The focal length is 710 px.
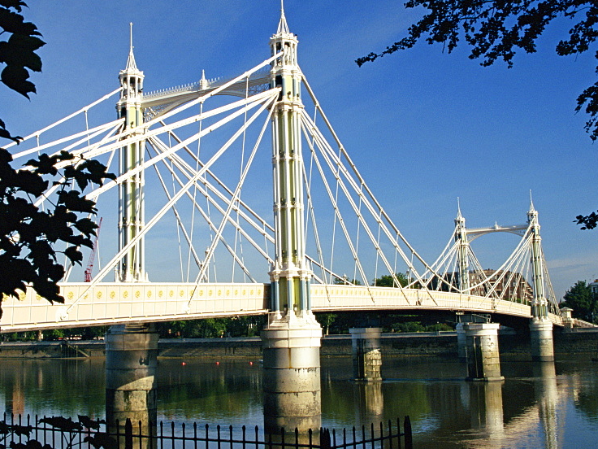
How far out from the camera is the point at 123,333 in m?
25.6

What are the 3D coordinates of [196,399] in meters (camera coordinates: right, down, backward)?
(-5.08, 8.64, -35.06)

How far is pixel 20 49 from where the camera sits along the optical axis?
9.26 ft

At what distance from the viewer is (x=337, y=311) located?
3172 centimetres

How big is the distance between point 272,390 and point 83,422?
21.0 m

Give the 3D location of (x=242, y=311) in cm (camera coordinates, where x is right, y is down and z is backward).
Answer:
(-197, 304, -2476)

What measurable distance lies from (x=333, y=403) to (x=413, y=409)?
13.8 ft

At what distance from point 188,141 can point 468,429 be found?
1448cm

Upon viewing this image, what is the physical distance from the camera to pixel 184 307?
22.8m

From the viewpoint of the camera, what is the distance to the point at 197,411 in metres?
30.0

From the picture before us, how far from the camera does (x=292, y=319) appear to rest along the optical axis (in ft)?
82.4

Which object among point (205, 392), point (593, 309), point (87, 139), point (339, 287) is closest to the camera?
point (87, 139)

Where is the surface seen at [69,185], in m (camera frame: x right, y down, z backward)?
(-1.05, -0.18, -3.21)

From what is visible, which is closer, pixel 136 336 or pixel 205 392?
pixel 136 336

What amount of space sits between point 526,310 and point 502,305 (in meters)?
6.79

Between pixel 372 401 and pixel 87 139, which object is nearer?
pixel 87 139

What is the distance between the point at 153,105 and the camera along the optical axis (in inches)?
1144

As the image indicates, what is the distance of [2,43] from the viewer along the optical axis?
2835 mm

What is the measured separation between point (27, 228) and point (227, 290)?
2164cm

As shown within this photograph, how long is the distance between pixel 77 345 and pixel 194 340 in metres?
14.4

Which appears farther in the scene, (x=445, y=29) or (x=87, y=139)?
(x=87, y=139)

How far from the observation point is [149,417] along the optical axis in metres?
25.0

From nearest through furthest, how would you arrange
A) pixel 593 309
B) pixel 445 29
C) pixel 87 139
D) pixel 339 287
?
pixel 445 29, pixel 87 139, pixel 339 287, pixel 593 309
